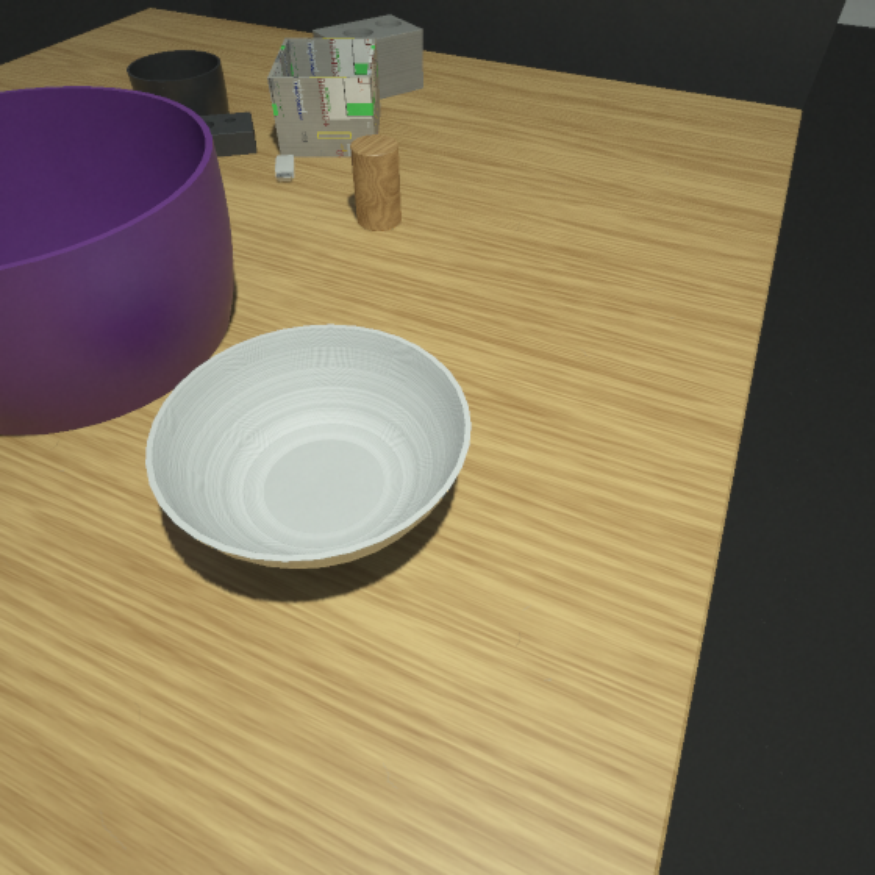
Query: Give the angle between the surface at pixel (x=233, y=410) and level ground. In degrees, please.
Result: 54
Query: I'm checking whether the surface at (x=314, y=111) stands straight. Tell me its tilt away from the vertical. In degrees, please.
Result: 0
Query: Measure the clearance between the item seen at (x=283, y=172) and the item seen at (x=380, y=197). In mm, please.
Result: 92
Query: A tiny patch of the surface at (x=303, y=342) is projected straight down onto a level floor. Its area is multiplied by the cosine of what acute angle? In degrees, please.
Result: 70
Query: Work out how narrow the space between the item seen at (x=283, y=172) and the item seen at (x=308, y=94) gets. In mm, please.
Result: 11
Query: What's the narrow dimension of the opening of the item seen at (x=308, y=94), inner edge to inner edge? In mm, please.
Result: 88
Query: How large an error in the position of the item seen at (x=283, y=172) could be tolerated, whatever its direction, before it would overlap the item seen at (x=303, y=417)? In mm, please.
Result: 299
